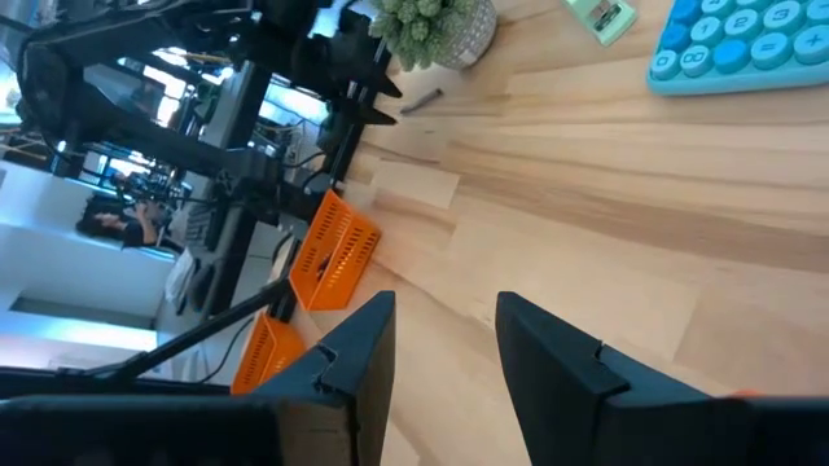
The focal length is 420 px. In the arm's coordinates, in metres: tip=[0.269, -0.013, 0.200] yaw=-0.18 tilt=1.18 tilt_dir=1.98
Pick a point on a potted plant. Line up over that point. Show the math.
Potted plant: pixel (435, 31)
Where the gripper would land: (755, 391)
Error right in the image ≈ -0.136 m
Error up in the image ≈ 0.381 m
Image right, in the arm's axes = (cos(yaw), sin(yaw)) = (cos(-0.18), sin(-0.18)) = (0.984, -0.179)
Image up, in the arm's axes = (-sin(yaw), cos(yaw)) = (0.179, 0.984)
Move = error right · image right + error up · image up = -0.136 · (0.984, -0.179) + 0.381 · (0.179, 0.984) = (-0.066, 0.399) m
New position = tip + move = (0.269, -0.013) + (-0.066, 0.399) = (0.203, 0.386) m
Length of the move = √((-0.066)² + 0.399²) = 0.404 m
Lined up to begin with (within 0.02 m)? 0.404 ≥ 0.02, so no
